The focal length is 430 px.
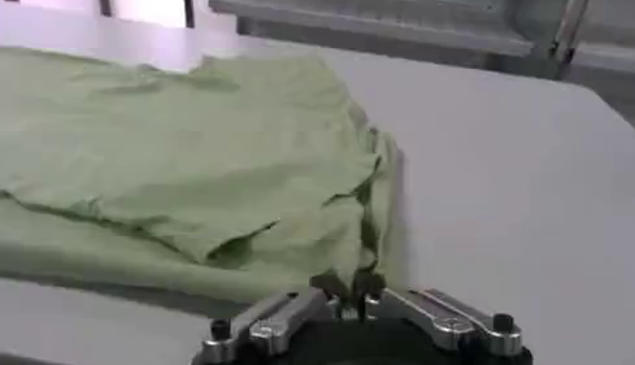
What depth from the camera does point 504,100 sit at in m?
0.575

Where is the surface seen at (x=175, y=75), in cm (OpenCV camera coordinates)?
(-16.7, -12.6, 51.9)

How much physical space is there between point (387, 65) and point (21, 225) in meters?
0.517

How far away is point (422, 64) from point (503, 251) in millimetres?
437

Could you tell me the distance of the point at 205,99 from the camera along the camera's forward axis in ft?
1.573

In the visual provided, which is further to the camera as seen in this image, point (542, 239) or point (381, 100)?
point (381, 100)

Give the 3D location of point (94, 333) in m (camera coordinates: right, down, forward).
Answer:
(-0.115, 0.077, 0.223)

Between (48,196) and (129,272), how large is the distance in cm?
10.4

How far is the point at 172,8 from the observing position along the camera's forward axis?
184.5 cm

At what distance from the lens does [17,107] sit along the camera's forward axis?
42.7 centimetres

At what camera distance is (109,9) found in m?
1.917

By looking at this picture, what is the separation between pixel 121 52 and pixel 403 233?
1.564 feet

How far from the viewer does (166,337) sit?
22.4cm

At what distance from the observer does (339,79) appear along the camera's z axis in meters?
0.564

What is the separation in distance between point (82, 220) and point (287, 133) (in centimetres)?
19.7

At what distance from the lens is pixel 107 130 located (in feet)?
1.316

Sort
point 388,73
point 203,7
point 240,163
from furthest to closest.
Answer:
point 203,7, point 388,73, point 240,163

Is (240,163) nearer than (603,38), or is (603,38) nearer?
(240,163)

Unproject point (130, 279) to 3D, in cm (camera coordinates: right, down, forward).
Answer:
(-10.7, 5.6, 25.0)

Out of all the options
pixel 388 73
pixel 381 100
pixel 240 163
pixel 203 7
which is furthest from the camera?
pixel 203 7

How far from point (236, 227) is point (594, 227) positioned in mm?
284

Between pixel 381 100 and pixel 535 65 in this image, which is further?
pixel 535 65

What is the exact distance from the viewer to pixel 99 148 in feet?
1.219
